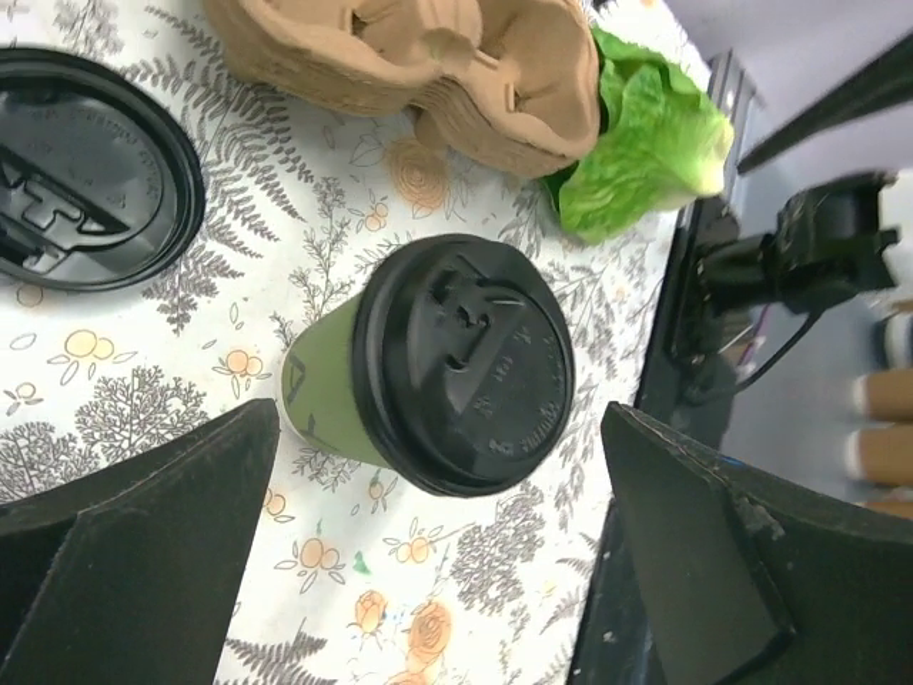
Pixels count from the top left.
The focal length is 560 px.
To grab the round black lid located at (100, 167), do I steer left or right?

left

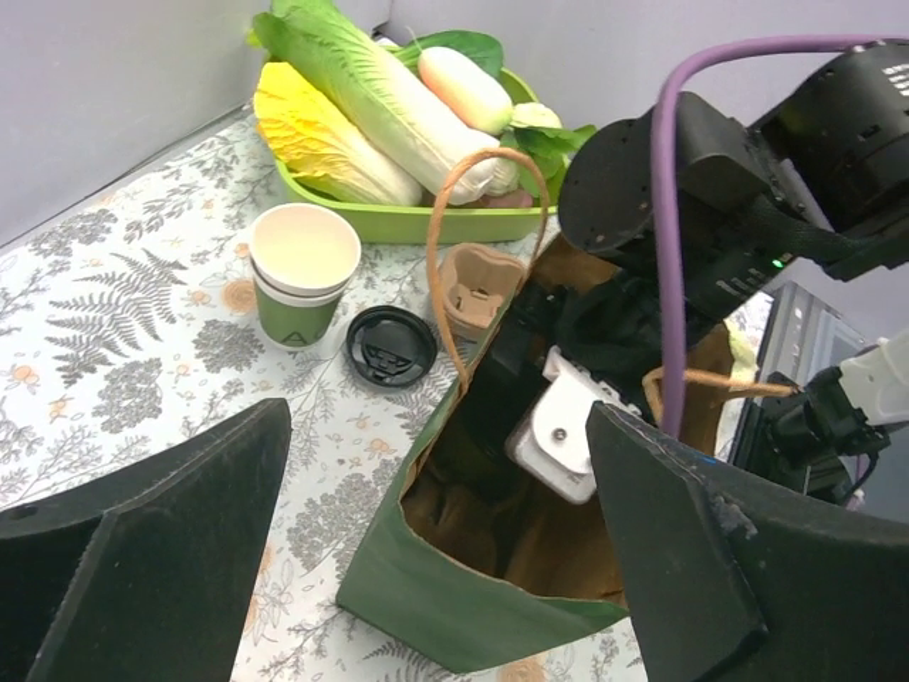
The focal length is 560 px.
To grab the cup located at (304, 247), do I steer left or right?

left

